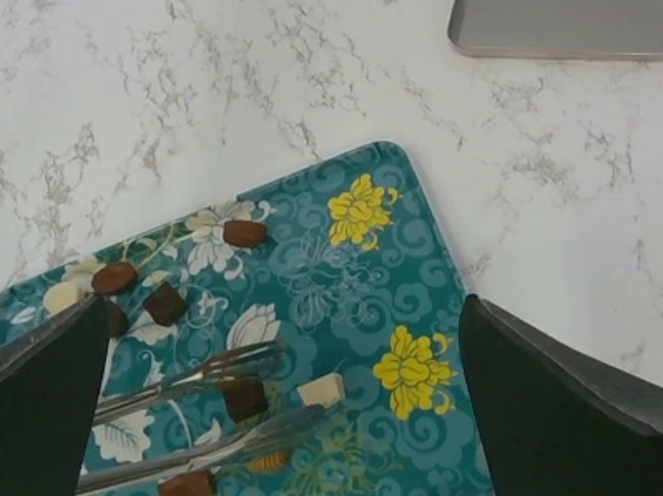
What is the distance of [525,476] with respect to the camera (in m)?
0.112

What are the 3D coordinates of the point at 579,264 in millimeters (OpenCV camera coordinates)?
(164, 11, 442)

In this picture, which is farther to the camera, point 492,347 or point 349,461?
point 349,461

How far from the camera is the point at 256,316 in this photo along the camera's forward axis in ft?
1.585

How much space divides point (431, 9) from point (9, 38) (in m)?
0.490

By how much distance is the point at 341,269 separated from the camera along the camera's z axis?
48.1 centimetres

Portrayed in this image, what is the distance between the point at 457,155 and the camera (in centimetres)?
50.1

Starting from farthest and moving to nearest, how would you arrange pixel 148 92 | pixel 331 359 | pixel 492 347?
pixel 148 92
pixel 331 359
pixel 492 347

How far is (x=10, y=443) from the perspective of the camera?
3.78 inches

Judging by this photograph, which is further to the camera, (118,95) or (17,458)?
(118,95)

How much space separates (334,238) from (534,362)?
1.274ft

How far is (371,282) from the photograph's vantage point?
470 mm

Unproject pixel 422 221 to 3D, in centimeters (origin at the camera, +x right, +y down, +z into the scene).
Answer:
(6.6, -2.0, 47.9)

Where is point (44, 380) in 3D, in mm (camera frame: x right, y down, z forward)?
(-50, 23, 109)

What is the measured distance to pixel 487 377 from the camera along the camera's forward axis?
131mm

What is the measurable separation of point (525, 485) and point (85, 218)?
53.2 cm

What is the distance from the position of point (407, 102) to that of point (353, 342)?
0.207 m

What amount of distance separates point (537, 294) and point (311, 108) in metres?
0.245

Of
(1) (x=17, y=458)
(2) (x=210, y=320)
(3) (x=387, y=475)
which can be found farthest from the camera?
(2) (x=210, y=320)

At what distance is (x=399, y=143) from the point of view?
520 mm

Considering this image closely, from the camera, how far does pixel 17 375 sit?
99mm

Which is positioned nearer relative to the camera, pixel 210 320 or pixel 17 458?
pixel 17 458

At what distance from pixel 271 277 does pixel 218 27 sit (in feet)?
0.949
